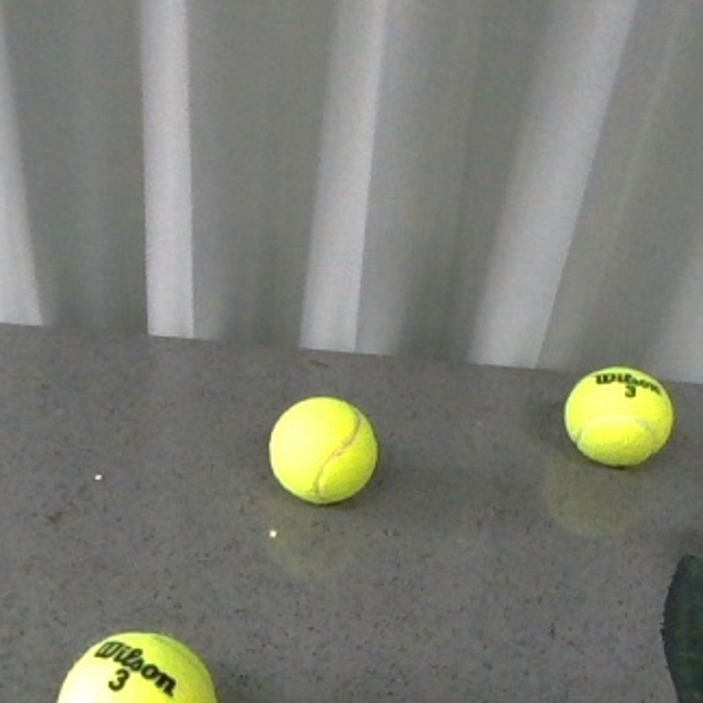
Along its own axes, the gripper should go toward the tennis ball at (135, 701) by 4cm left and 21cm down.
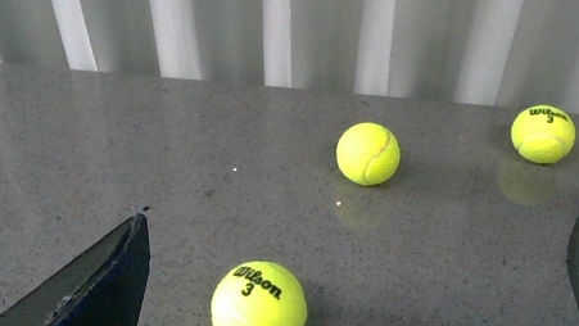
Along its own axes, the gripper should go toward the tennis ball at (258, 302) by 4cm left and 21cm down.
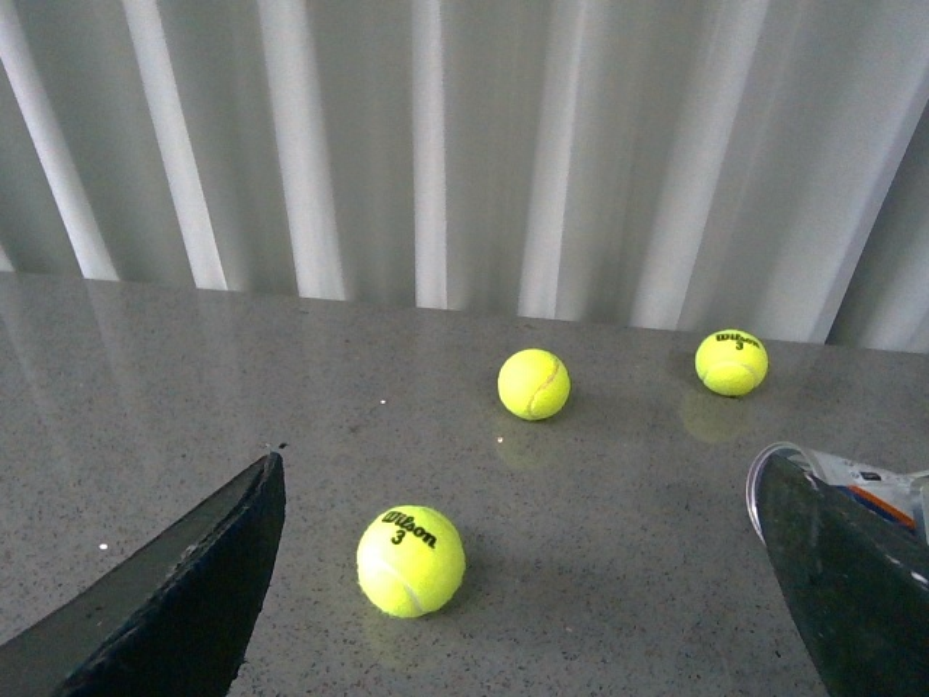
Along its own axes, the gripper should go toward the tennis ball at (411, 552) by 4cm left and 21cm down.
